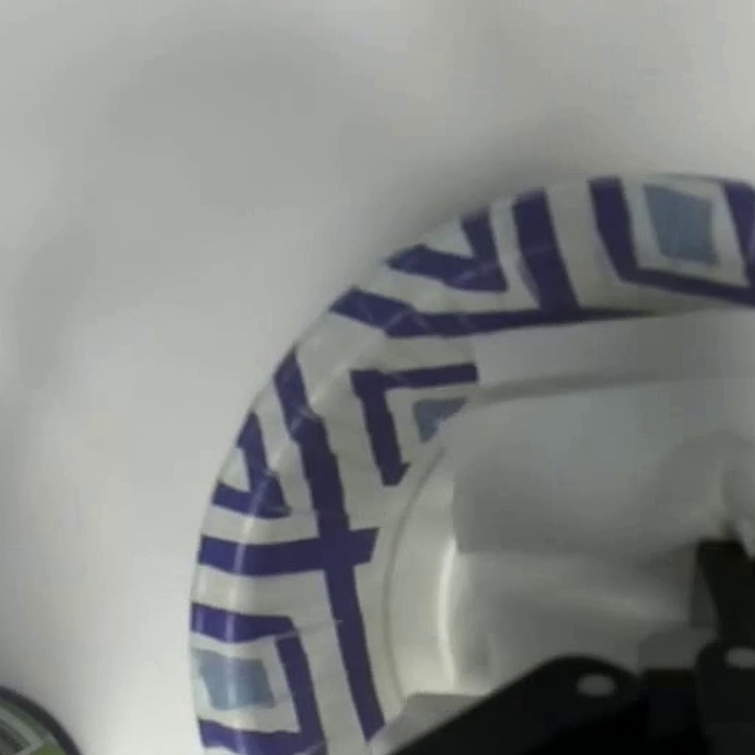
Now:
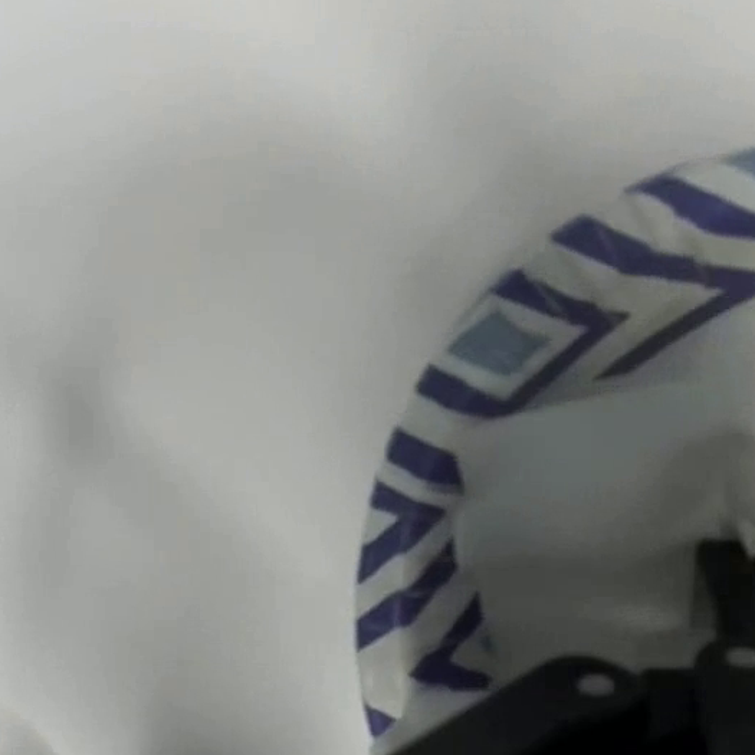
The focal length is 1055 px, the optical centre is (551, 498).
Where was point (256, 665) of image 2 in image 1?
[0, 536]
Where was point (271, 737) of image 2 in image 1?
[9, 610]
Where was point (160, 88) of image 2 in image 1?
out of view
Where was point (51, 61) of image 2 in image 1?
out of view
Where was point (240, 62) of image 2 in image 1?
out of view
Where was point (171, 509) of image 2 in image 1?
out of view
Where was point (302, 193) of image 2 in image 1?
[84, 56]
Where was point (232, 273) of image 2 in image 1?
[4, 130]
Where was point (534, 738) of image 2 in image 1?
on the gripper
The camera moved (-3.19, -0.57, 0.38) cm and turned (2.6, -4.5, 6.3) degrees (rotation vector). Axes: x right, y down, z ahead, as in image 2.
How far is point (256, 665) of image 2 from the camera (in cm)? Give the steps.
Same point in image 1: (0, 536)
Lens distortion: small
Without the rotation = (0, 536) rotated by (-2.6, 4.5, -6.3) degrees = (109, 636)
Shift in x = 109 - 256 = -147 px
Pixels from centre = 109 - 551 = -442 px
Depth = (focal length · move right - pixels from centre · move ahead) / shift = (1055 · (-3.19) - (-442) · 0.38) / (-147) = (-3365.45 - (-167.96)) / (-147) = -3197.49 / (-147) = 21.8 cm
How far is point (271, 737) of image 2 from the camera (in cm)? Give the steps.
Same point in image 1: (9, 610)
Lens distortion: small
Without the rotation = (9, 610) rotated by (-2.6, 4.5, -6.3) degrees = (124, 707)
Shift in x = 124 - 271 = -147 px
Pixels from centre = 124 - 551 = -427 px
Depth = (focal length · move right - pixels from centre · move ahead) / shift = (1055 · (-3.19) - (-427) · 0.38) / (-147) = (-3365.45 - (-162.26)) / (-147) = -3203.19 / (-147) = 21.8 cm
